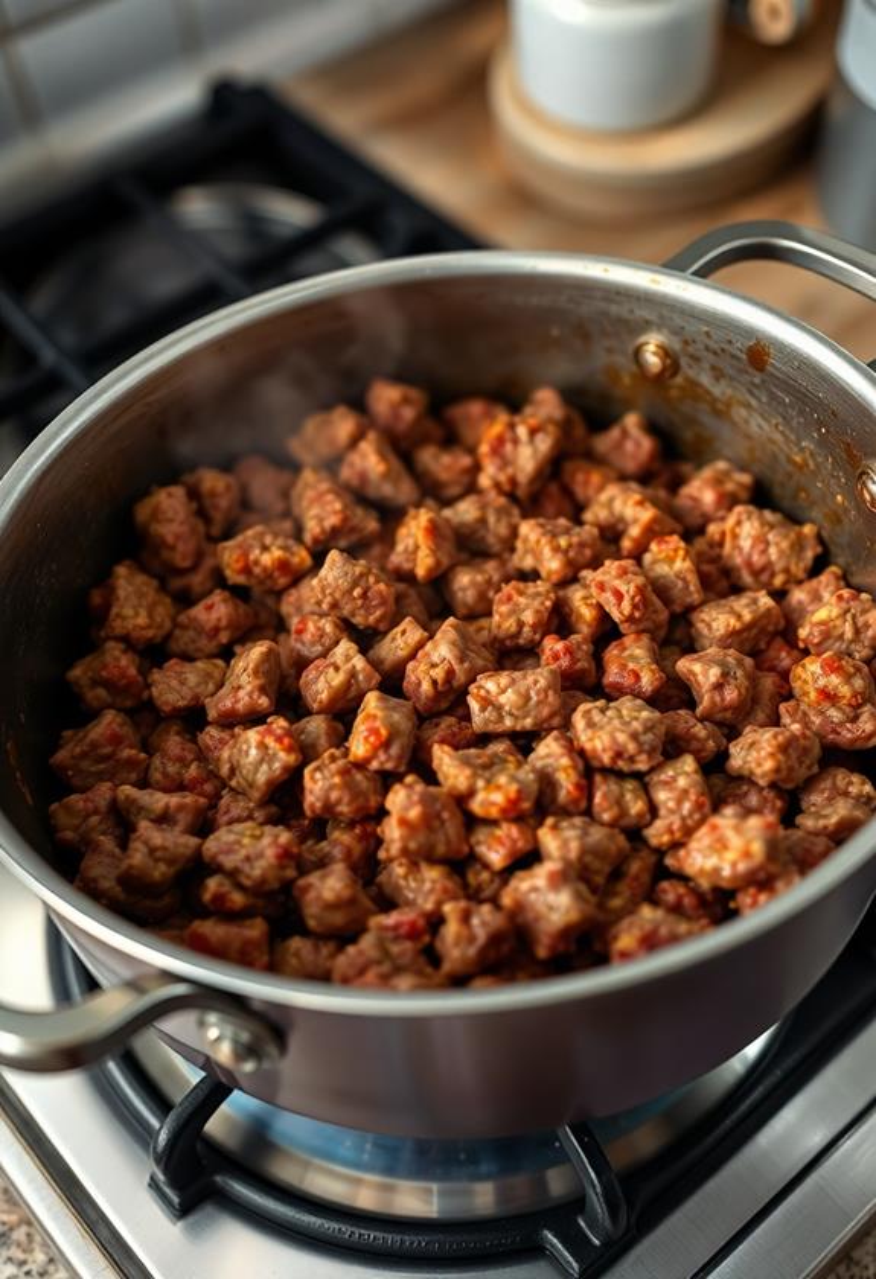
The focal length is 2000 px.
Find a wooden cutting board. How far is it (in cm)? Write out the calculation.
Position in the image: (681, 148)
Endpoints: (514, 172), (824, 93)
Size in the image = √((824 - 514)² + (172 - 93)²) = 320 px
Physical size ≈ 16.0 cm
Distance = focal length × physical size / size in the image = 2000 × 16.0 / 320 = 100.0 cm
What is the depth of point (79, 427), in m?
0.741
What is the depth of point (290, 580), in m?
0.790
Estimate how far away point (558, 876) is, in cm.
66.2
